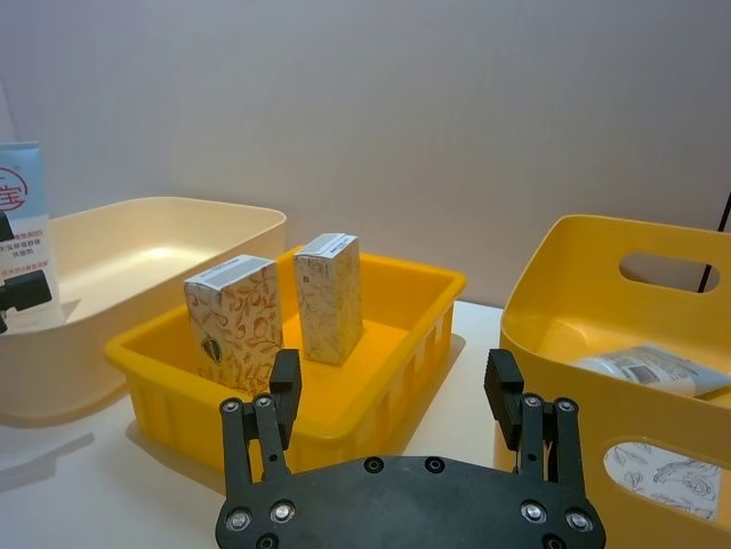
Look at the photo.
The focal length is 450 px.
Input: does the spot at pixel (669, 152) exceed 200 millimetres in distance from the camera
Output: Yes
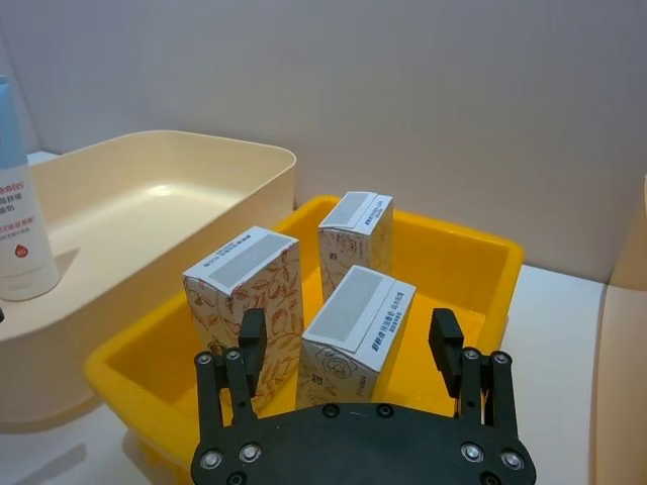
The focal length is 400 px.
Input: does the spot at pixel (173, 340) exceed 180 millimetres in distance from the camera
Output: Yes
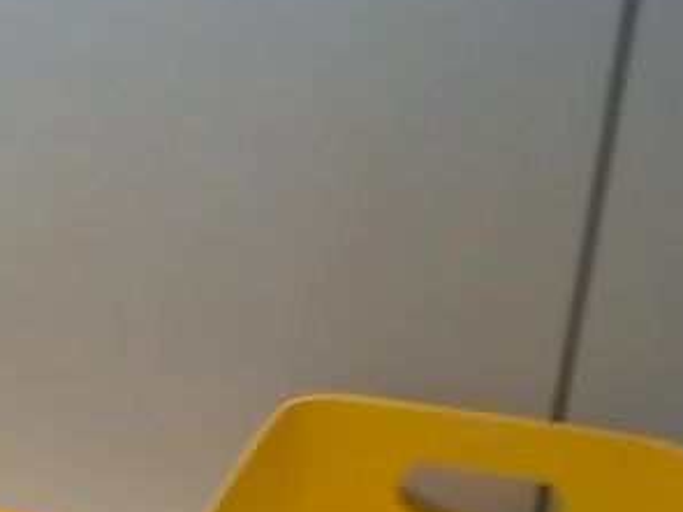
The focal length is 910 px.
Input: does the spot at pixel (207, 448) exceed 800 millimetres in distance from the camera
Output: No
